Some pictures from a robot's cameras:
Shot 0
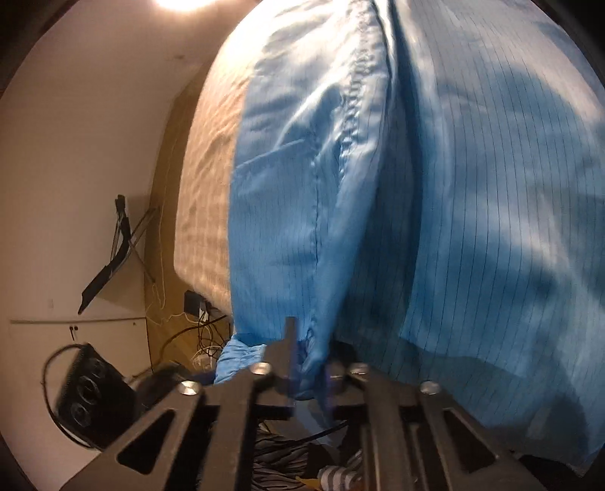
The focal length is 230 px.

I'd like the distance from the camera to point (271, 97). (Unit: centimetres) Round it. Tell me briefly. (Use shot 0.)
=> About 15 cm.
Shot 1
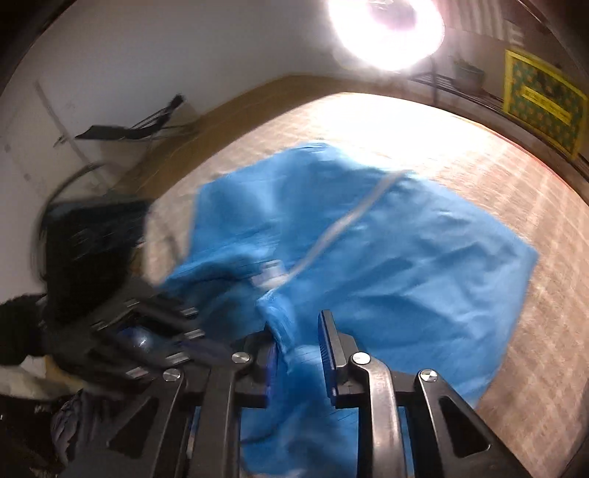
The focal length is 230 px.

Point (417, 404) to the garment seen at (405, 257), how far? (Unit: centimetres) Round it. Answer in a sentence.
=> It comes to 13 cm.
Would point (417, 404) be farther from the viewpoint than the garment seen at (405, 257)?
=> No.
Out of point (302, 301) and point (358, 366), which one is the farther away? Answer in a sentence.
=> Point (302, 301), it's more distant.
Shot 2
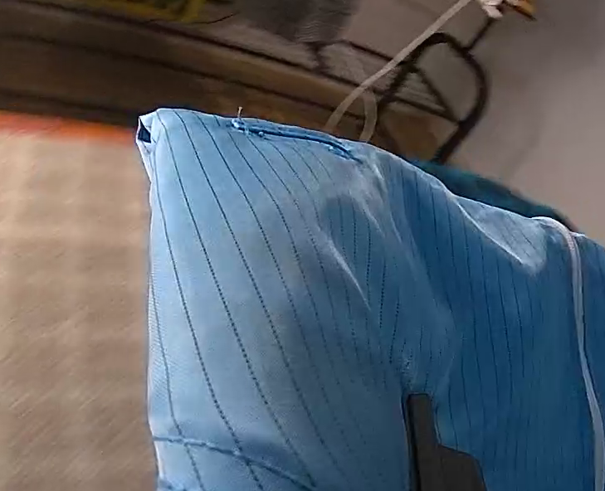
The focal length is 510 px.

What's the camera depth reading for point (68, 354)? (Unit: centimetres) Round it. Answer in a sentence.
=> I'd say 28 cm.
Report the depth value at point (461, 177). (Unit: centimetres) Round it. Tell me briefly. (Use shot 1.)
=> Depth: 21 cm.
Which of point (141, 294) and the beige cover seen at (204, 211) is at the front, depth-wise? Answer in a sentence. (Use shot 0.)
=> Pretty sure it's the beige cover seen at (204, 211).
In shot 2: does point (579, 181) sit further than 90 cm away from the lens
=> Yes.
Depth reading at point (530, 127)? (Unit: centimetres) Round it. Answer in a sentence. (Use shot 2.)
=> It's roughly 141 cm from the lens.
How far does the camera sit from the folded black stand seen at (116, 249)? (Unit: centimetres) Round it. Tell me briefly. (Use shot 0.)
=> 153 cm, roughly.
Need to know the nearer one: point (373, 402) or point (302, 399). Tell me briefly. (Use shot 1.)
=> Should be point (373, 402).
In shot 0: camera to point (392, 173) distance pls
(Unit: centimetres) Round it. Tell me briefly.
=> Estimated at 10 cm.
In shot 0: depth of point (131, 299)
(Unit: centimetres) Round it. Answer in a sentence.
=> Point (131, 299) sits about 170 cm away.
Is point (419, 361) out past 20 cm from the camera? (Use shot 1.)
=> No.
